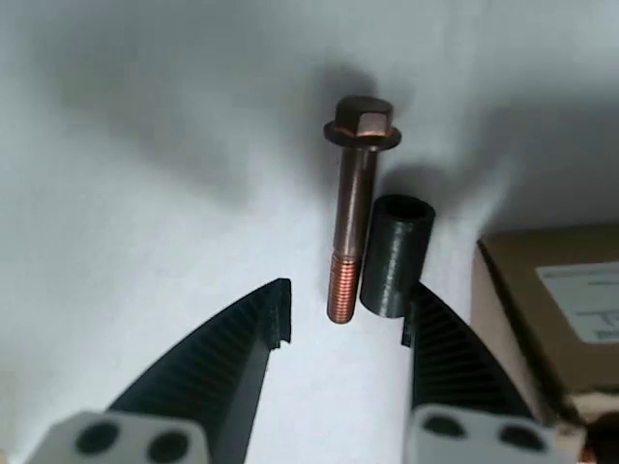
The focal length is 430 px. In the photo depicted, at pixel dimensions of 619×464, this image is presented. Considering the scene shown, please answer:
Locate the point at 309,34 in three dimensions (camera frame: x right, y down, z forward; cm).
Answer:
(-0.3, -5.2, 11.4)

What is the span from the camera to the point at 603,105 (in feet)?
0.389

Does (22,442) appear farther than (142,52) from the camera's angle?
Yes

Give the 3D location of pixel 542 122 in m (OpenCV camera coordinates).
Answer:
(0.062, -0.031, 0.122)

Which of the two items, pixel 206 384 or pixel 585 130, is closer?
pixel 206 384

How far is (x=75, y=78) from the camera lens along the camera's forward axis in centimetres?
12.3

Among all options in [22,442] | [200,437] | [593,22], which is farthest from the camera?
[22,442]

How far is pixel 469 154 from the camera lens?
12.7 cm

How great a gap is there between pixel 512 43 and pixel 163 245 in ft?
0.393

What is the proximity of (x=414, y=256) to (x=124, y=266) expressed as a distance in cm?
9.9

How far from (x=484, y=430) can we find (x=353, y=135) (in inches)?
2.82

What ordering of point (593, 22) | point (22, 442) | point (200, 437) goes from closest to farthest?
point (200, 437) < point (593, 22) < point (22, 442)

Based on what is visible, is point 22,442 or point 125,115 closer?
point 125,115

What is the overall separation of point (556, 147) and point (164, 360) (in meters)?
0.118

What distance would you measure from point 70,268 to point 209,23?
9.7 cm

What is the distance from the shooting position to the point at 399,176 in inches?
5.16

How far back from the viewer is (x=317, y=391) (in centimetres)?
17.6

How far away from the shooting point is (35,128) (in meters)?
0.130

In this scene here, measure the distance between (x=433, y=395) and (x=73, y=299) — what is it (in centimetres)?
13.6

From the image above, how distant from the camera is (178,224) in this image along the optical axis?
14.3 cm

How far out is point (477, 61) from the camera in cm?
11.5

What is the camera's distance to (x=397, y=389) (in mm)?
173

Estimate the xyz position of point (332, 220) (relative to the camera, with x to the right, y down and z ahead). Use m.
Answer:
(0.004, -0.004, 0.139)
